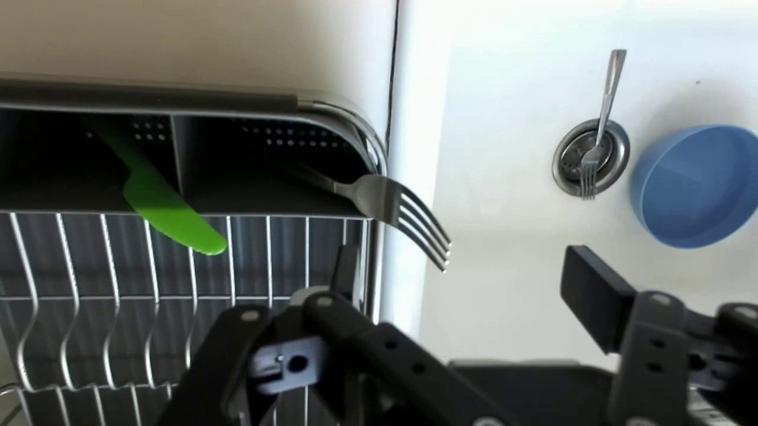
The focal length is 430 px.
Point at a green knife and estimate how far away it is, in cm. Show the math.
Pixel: (166, 207)
Edge pixels: (130, 207), (162, 175)
Apparent size = sqrt((162 - 130)**2 + (207 - 175)**2) = 45 px
Actual size ~ 2.5 cm
Depth = focal length * actual size / apparent size = 430 * 2.5 / 45 = 23.9 cm
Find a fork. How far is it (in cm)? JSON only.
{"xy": [379, 197], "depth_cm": 22.3}
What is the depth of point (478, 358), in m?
0.696
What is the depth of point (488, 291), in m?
0.651
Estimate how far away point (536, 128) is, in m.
0.574
